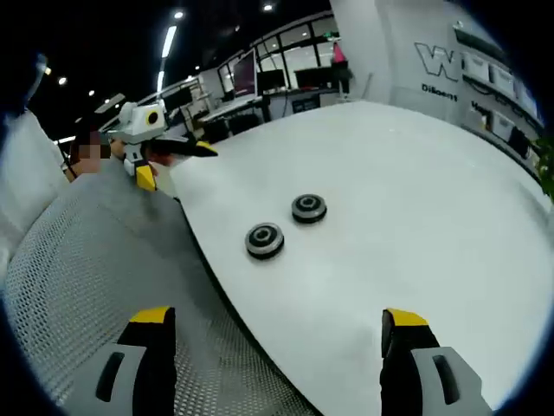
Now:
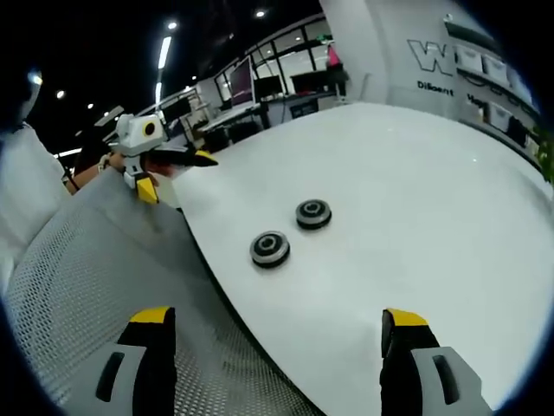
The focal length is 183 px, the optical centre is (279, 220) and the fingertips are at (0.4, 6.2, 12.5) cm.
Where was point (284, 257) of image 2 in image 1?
[278, 249]
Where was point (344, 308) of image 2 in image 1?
[338, 305]
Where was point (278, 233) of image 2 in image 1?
[273, 225]
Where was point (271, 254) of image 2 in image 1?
[265, 245]
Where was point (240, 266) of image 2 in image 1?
[234, 256]
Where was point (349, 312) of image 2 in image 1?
[343, 309]
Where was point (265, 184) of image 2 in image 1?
[262, 176]
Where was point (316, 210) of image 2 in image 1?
[311, 204]
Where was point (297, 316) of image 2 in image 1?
[290, 310]
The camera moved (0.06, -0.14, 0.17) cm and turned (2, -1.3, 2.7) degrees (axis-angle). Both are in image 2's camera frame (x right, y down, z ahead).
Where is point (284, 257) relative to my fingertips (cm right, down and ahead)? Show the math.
In image 1: (278, 249)
Lens distortion: small
With the camera's turn undone = (278, 249) rotated by (-2, 1.3, -2.7) degrees = (284, 256)
Parallax in y = 256 − 257 = -1 px, too small to triangulate
Estimated depth ≈ 18.2 cm
Right of the camera = (x − centre x) × depth / focal length = (284 − 279) × 18.2 / 183 = 0.5 cm
Down from the camera = (y − centre y) × depth / focal length = (257 − 220) × 18.2 / 183 = 3.7 cm
From the fingertips = (right, down, depth) − fingertips = (0.5, 3.7, 18.2) − (0.4, 6.2, 12.5) = (0.1, -2.5, 5.7) cm
Between the fingers? no
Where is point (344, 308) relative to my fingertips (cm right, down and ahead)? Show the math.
In image 1: (338, 305)
Lens distortion: too large to triangulate
Estimated depth ≈ 13.7 cm
Right of the camera ≈ 5.5 cm
Down from the camera ≈ 7.5 cm
From the fingertips = (right, down, depth) − fingertips = (5.5, 7.5, 13.7) − (0.4, 6.2, 12.5) = (5.1, 1.3, 1.2) cm
Between the fingers? no
